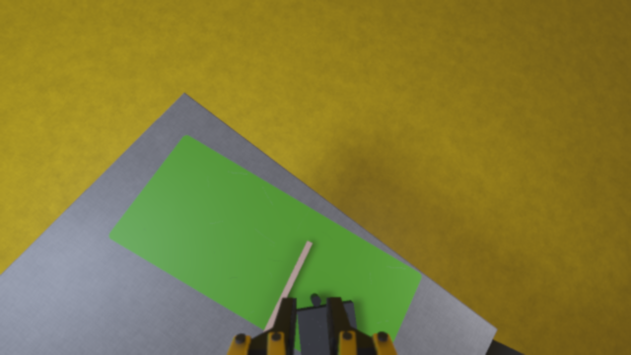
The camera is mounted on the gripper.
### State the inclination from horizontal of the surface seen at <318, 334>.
about 0 degrees

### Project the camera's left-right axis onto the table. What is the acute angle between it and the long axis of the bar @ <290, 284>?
about 64 degrees

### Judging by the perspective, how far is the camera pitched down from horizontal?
about 76 degrees

